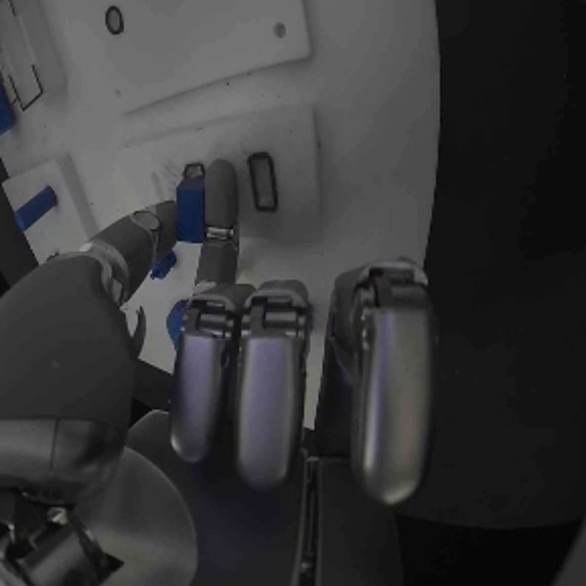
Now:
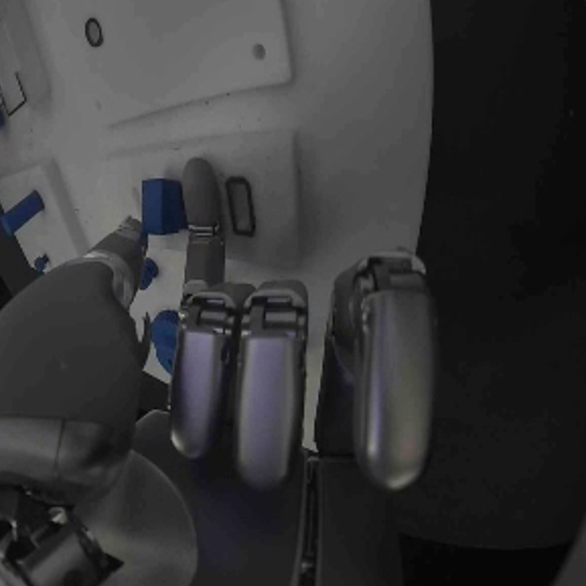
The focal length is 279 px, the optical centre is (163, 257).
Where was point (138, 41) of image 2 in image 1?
[160, 26]
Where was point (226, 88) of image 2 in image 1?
[247, 66]
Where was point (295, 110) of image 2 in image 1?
[313, 86]
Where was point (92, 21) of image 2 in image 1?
[112, 9]
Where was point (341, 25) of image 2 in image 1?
[354, 4]
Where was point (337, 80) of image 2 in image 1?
[352, 55]
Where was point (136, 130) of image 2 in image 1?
[156, 116]
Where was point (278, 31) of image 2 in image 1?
[297, 10]
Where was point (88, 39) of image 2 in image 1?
[108, 27]
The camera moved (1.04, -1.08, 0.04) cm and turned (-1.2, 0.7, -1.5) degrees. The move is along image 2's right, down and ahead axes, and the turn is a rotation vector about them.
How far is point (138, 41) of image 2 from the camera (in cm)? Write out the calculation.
In image 1: (160, 26)
Lens distortion: too large to triangulate
Depth by eye ~ 10.9 cm
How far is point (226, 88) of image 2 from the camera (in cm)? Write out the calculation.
In image 1: (247, 66)
Lens distortion: too large to triangulate
Depth by eye ~ 9.8 cm
